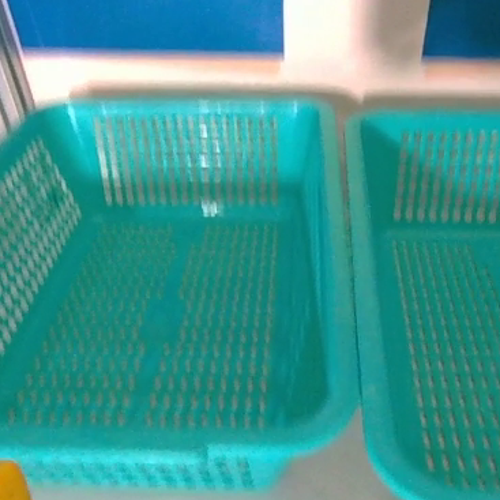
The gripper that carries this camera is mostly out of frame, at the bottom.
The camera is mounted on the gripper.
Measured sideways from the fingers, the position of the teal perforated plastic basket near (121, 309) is 12.8 cm left.
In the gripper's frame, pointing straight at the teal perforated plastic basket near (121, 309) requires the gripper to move down.
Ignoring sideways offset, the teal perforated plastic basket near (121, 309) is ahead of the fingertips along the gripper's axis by 29.9 cm.
